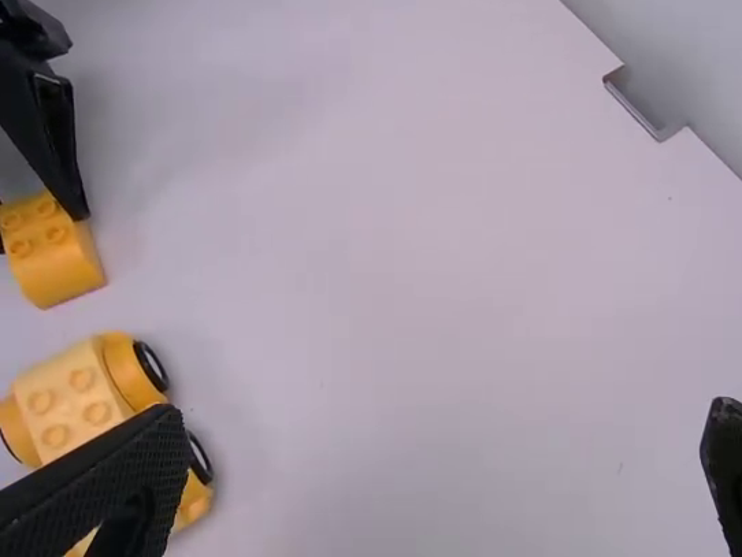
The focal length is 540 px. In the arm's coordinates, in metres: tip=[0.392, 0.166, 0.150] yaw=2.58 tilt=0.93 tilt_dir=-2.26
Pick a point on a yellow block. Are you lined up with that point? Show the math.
Yellow block: pixel (49, 248)
Spot straight below the gripper: (383, 479)
Error right in the image ≈ -0.170 m
Error up in the image ≈ 0.102 m
Image right, in the arm's axes = (cos(yaw), sin(yaw)) = (cos(2.58), sin(2.58)) = (-0.846, 0.533)
Image up, in the arm's axes = (-sin(yaw), cos(yaw)) = (-0.533, -0.846)
Move = error right × image right + error up × image up = -0.170 × (-0.846, 0.533) + 0.102 × (-0.533, -0.846) = (0.089, -0.177) m
New position = tip + move = (0.392, 0.166) + (0.089, -0.177) = (0.481, -0.011) m
Distance to move = √(0.089² + (-0.177)²) = 0.198 m
Lined up (within 0.02 m)? 0.198 ≥ 0.02, so no
